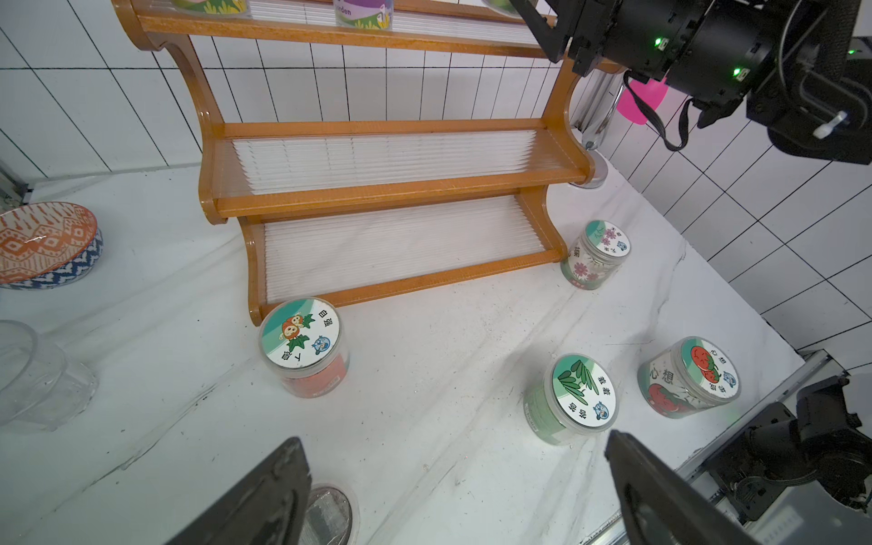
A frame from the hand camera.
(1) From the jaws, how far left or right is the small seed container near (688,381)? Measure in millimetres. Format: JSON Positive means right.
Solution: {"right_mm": 296}
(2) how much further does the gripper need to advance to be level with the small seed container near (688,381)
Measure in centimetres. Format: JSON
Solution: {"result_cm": 22.2}
